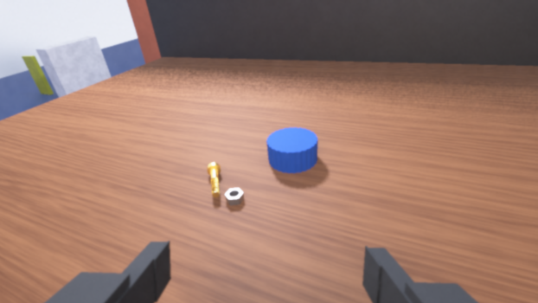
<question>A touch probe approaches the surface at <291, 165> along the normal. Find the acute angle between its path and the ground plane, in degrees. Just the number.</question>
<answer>0</answer>
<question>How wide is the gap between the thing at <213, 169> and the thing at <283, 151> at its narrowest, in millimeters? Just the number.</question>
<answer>57</answer>
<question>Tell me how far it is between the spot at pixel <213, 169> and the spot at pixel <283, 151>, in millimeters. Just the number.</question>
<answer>81</answer>
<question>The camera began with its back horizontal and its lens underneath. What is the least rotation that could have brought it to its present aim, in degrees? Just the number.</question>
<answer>59</answer>
